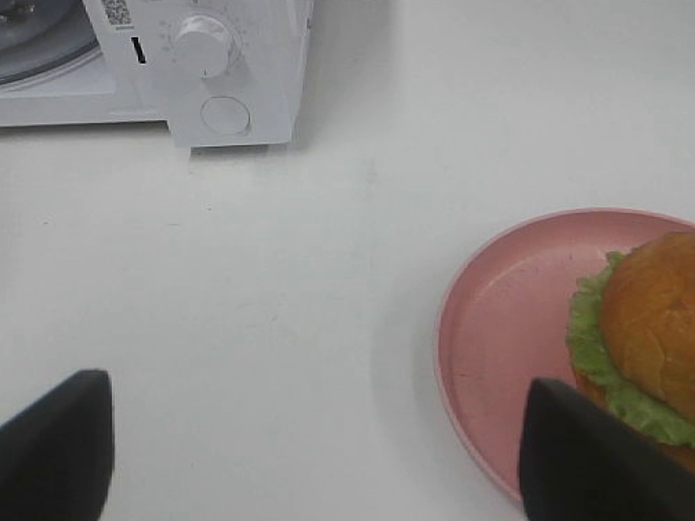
1. How far do the arm's fingertips sit from the pink plate @ (509, 337)? Give it in centimeters. Answer in JSON.
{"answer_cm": 29.5}
2. teleop check: sideways distance from claw to the burger @ (684, 337)? Give it in centimeters. Answer in JSON. Use signs: + is right.
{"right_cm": 15.5}
3. Would the burger @ (684, 337) remain out ahead of the end effector after it moves 8.8 cm forward? Answer in JSON.
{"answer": true}
